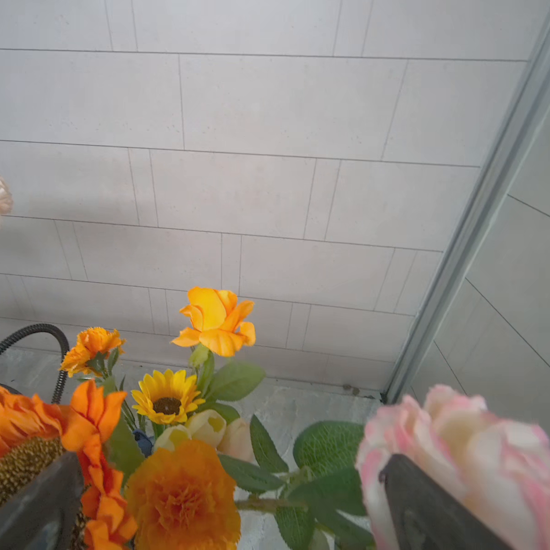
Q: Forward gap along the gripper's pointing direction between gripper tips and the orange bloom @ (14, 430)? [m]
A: Close to 0.041 m.
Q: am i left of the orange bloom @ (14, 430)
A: nope
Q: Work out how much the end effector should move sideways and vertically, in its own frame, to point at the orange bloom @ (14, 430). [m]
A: The gripper should go 0.108 m to the left and 0.037 m down.
